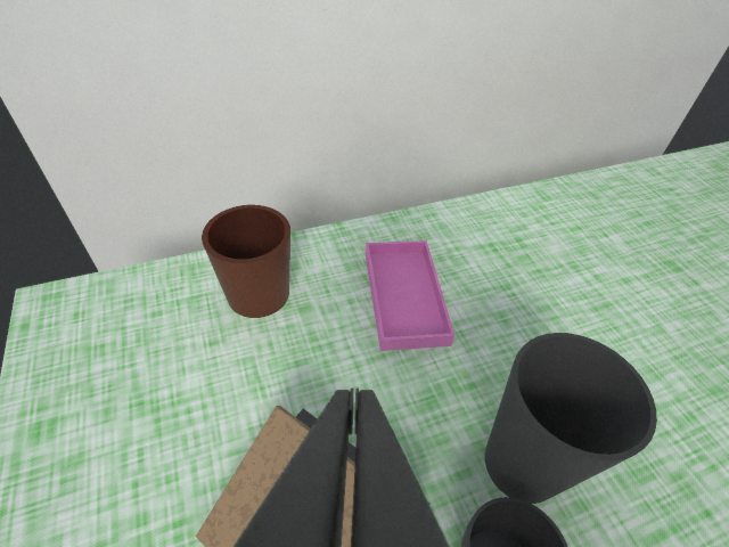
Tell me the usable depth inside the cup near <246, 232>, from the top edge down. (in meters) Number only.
0.07
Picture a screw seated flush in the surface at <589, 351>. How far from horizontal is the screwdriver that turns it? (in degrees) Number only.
6
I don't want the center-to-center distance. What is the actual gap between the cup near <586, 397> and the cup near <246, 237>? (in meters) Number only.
0.19
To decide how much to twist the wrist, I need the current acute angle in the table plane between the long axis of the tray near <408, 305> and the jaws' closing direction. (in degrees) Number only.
83
